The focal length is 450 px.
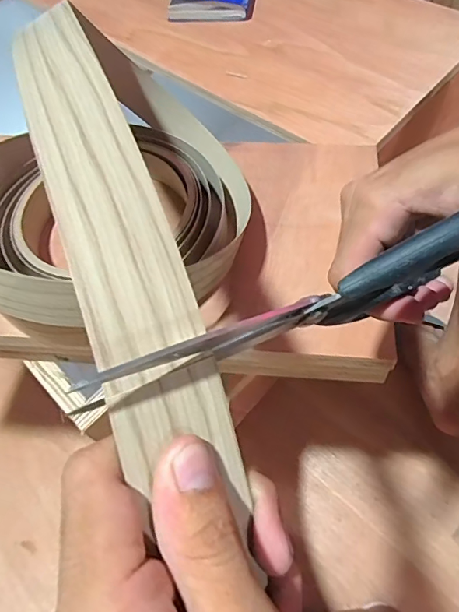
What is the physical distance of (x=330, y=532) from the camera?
0.711 m

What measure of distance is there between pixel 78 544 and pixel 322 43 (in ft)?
2.317

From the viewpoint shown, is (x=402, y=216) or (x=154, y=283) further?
(x=402, y=216)

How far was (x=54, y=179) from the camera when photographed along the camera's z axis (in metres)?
0.175

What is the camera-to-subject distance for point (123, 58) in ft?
1.340

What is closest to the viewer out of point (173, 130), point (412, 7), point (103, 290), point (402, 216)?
point (103, 290)

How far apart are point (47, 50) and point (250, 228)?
0.801ft

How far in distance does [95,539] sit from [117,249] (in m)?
0.088

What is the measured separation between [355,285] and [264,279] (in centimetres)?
23.3

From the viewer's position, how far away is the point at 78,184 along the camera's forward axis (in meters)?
0.176

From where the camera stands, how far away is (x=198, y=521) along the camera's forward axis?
150mm

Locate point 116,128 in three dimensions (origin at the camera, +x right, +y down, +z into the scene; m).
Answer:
(-0.048, -0.077, 0.190)

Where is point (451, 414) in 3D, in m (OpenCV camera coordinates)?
(0.331, 0.155, 0.680)

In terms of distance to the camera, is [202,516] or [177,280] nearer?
[202,516]

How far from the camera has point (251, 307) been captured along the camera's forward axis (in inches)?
15.67

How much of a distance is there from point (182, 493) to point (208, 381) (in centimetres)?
3.5

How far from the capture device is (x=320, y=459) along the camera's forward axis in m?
0.753

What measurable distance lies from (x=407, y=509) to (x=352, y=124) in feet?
1.843

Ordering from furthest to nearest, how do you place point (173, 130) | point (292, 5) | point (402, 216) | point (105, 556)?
point (292, 5) > point (173, 130) > point (402, 216) > point (105, 556)

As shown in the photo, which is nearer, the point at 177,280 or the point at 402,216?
the point at 177,280

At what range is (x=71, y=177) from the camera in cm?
17.7

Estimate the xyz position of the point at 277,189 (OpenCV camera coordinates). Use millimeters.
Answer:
(50, -122, 452)

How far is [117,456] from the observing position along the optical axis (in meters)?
0.155
